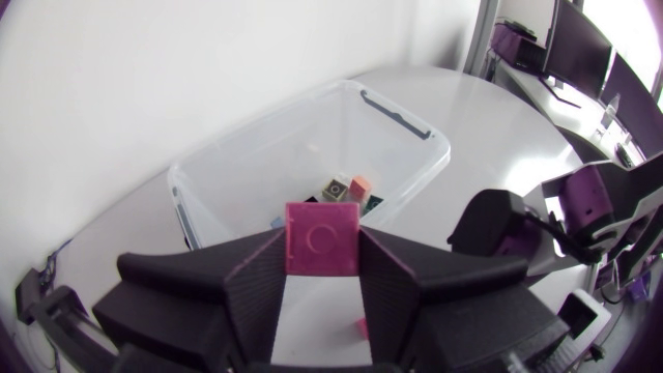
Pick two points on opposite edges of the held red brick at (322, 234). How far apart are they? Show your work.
True span ≈ 3.3 cm
Edges: (322, 203), (322, 276)
Span in the image = 276 − 203 = 73 px
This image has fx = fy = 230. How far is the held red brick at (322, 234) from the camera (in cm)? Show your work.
Distance from the camera = focal length × true span ÷ span in the image = 230 × 3.3 ÷ 73 = 10.4 cm
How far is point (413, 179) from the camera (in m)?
0.208
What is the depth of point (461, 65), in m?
1.263
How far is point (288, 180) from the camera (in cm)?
36.2
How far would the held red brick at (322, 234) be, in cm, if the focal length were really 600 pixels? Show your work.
Distance from the camera = focal length × true span ÷ span in the image = 600 × 3.3 ÷ 73 = 27.1 cm
